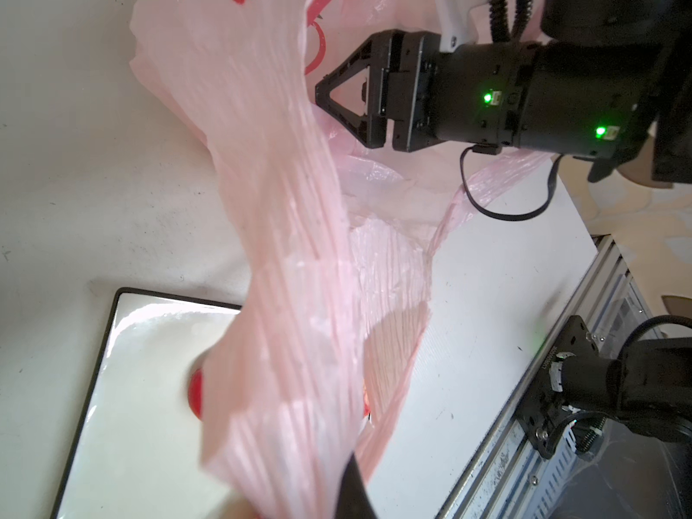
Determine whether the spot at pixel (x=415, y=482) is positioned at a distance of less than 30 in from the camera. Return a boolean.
True
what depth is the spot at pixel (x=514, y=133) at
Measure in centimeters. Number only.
18.5
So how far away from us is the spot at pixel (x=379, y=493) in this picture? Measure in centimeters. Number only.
27.7
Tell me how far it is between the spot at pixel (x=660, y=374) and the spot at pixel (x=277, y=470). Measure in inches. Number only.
16.8
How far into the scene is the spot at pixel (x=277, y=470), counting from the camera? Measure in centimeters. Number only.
6.7
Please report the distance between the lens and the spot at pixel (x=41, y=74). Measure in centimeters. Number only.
20.1
